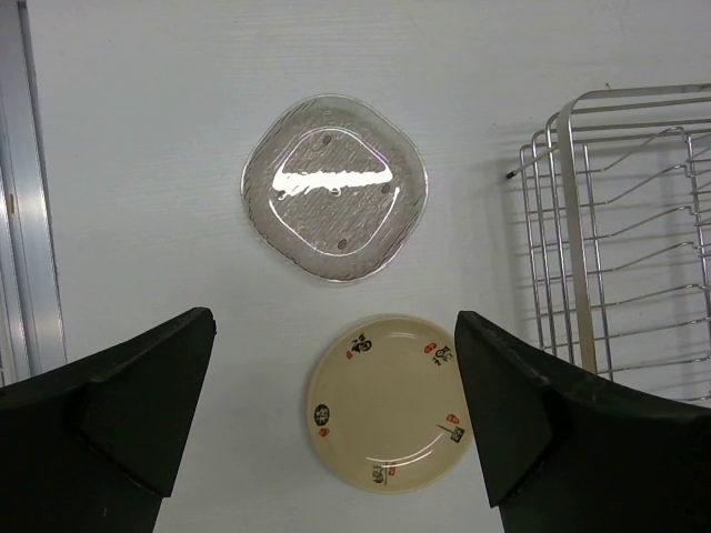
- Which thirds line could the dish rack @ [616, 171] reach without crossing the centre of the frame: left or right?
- right
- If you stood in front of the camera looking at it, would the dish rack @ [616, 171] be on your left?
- yes
